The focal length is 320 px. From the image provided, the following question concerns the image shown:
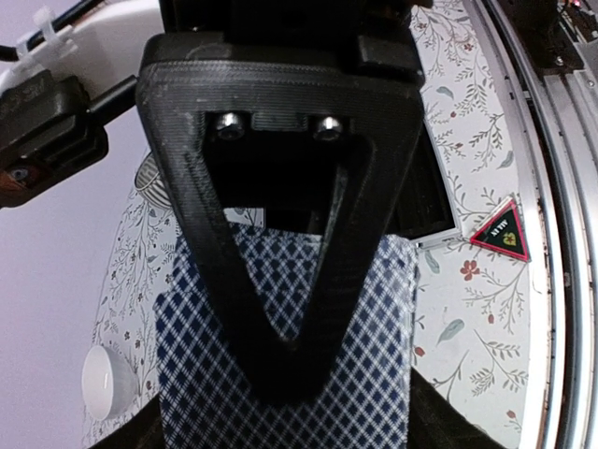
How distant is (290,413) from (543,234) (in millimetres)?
294

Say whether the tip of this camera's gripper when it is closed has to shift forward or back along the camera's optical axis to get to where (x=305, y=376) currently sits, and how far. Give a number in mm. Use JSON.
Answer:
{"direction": "back", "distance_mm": 26}

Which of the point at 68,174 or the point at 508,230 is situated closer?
the point at 68,174

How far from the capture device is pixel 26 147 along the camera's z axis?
73mm

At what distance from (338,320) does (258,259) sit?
2.3cm

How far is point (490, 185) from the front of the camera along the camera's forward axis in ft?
0.90

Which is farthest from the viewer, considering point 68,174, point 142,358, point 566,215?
point 142,358

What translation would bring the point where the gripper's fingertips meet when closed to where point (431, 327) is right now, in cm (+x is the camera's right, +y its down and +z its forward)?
(12.0, 4.4, 16.3)

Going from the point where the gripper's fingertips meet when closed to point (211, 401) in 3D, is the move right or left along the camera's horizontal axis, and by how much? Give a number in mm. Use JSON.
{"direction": "left", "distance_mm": 20}

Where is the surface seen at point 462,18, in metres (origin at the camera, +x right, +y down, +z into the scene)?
(0.246, -0.301, 0.365)

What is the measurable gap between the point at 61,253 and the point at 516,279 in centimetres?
70.2

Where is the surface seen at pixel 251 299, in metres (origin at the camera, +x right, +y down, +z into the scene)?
(-0.009, 0.017, 0.065)

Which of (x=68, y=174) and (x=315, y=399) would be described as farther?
(x=68, y=174)

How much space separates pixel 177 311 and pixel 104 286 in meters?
0.63

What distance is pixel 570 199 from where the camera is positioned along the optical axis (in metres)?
0.22

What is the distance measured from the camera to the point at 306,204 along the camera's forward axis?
0.11 meters

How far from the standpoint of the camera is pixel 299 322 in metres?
0.07

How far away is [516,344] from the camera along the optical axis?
0.693 feet

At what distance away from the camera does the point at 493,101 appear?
30.0 centimetres

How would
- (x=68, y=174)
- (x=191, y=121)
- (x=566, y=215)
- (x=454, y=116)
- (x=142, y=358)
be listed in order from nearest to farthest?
1. (x=191, y=121)
2. (x=68, y=174)
3. (x=566, y=215)
4. (x=454, y=116)
5. (x=142, y=358)

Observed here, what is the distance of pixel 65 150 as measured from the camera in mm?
85

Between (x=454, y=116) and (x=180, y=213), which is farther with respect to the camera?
(x=454, y=116)

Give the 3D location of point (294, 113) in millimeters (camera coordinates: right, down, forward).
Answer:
(0, -21, 62)

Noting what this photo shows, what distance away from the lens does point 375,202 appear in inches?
2.69

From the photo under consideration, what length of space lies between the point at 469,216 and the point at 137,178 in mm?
494

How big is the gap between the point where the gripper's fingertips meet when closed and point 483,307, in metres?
0.22

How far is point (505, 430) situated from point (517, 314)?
10.1 centimetres
